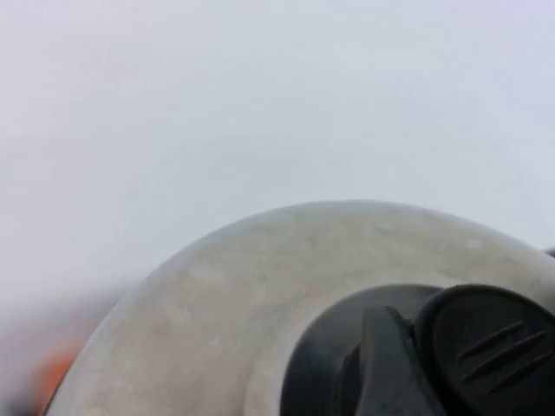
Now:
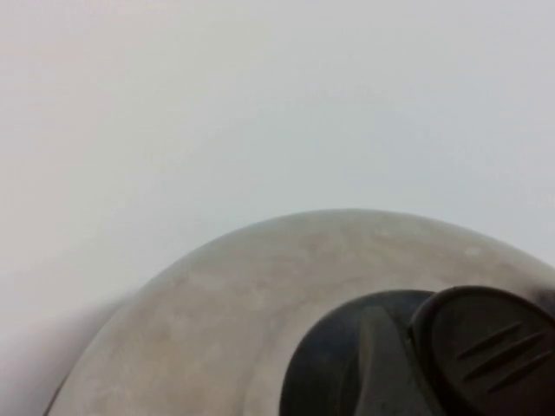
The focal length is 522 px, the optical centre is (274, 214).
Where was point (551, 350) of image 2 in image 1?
on the gripper
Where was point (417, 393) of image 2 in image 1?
on the gripper
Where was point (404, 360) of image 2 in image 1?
on the gripper
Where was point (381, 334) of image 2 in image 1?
on the gripper
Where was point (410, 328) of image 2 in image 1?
on the gripper
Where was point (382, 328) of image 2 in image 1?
on the gripper
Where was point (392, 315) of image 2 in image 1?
on the gripper
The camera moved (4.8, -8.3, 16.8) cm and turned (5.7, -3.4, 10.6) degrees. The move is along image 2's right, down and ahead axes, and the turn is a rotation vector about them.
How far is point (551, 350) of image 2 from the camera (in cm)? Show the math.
Same point in image 1: it moves with the camera, so can't triangulate
Depth ~ 10.4 cm
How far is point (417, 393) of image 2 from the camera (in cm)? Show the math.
Same point in image 1: it moves with the camera, so can't triangulate
Depth ~ 7.7 cm
